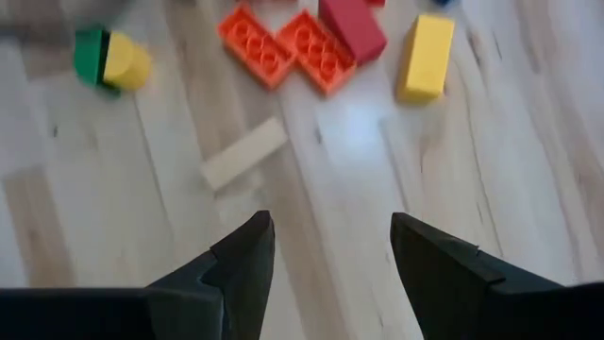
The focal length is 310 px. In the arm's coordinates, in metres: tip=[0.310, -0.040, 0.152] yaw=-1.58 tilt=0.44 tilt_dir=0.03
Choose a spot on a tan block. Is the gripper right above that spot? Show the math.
Tan block: pixel (243, 153)
Where the gripper would land: (323, 209)
Gap right in the picture ≈ -0.066 m
Gap up in the picture ≈ 0.046 m
Picture right, in the arm's axes = (cos(yaw), sin(yaw)) = (cos(-1.58), sin(-1.58)) = (-0.009, -1.000)
Picture up, in the arm's axes = (-sin(yaw), cos(yaw)) = (1.000, -0.009)
Move = gap right * picture right + gap up * picture up = -0.066 * (-0.009, -1.000) + 0.046 * (1.000, -0.009) = (0.047, 0.066) m
Target = tip + move = (0.310, -0.040) + (0.047, 0.066) = (0.357, 0.026) m
Length of the move = sqrt(0.047^2 + 0.066^2) = 0.081 m
Lined up (within 0.02 m)? 0.081 >= 0.02, so no
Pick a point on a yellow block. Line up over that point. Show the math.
Yellow block: pixel (427, 57)
Where the gripper would land: (323, 209)
Gap right in the picture ≈ 0.081 m
Gap up in the picture ≈ 0.121 m
Picture right, in the arm's axes = (cos(yaw), sin(yaw)) = (cos(-1.58), sin(-1.58)) = (-0.009, -1.000)
Picture up, in the arm's axes = (-sin(yaw), cos(yaw)) = (1.000, -0.009)
Move = gap right * picture right + gap up * picture up = 0.081 * (-0.009, -1.000) + 0.121 * (1.000, -0.009) = (0.120, -0.082) m
Target = tip + move = (0.310, -0.040) + (0.120, -0.082) = (0.430, -0.122) m
Length of the move = sqrt(0.120^2 + (-0.082)^2) = 0.145 m
Lined up before moving (within 0.02 m)? 0.145 >= 0.02, so no
